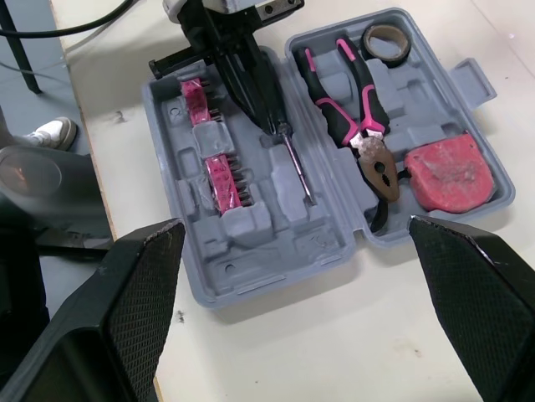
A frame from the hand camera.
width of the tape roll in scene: 4.5 cm.
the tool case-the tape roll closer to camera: The tool case.
